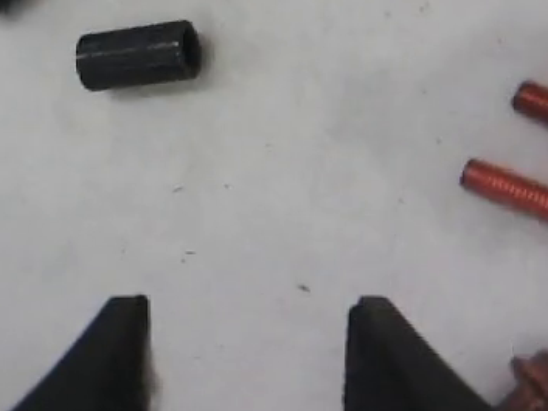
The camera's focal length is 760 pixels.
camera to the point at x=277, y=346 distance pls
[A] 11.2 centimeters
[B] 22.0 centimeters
B
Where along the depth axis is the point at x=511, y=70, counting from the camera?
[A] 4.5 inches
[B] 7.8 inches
B
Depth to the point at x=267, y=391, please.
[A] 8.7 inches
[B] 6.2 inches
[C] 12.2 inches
A
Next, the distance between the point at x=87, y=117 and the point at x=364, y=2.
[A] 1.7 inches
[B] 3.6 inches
B
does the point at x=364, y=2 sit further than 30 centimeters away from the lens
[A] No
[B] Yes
A
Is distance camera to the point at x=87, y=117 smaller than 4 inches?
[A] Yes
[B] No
B
